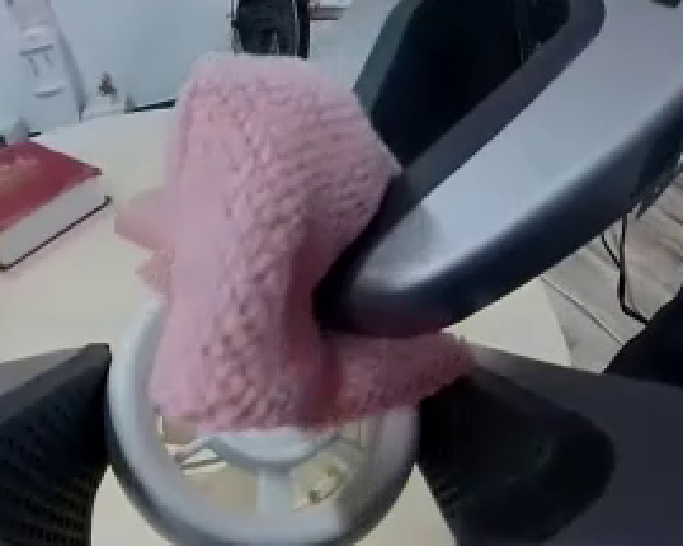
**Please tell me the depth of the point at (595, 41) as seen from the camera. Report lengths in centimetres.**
about 7.9cm

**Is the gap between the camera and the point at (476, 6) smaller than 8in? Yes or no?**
yes

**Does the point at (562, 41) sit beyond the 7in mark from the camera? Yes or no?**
no

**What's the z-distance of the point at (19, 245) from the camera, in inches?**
about 14.1in

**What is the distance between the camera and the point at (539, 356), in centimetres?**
about 32.1cm

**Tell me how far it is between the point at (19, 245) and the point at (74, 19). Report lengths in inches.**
about 102.4in

